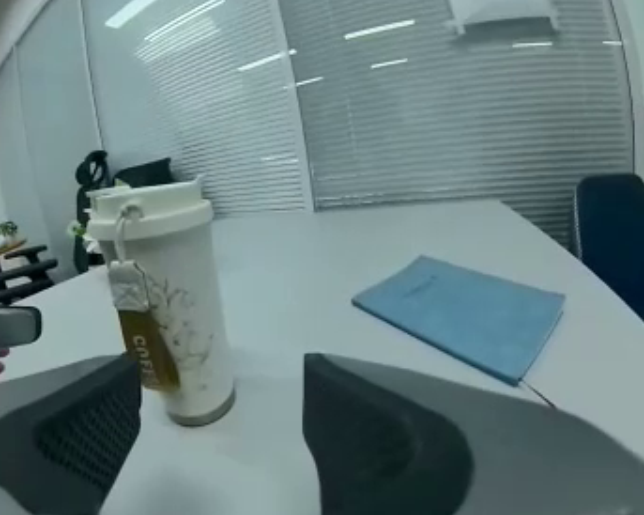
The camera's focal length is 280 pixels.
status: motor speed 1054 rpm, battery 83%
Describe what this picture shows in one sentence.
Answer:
A gripper's two dark-and-grey jaws reach over a white table that holds a white tumbler with a brown tag and a blue notebook, in a room with blinds behind glass.
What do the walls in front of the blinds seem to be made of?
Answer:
glass
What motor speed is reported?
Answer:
The reported motor speed is 1054 rpm.
Can you tell how much farther the camera is from the surface at (260,200) than from the surface at (245,399)? Use mm. Digits only.
Answer:
795
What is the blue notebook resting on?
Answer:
the white table
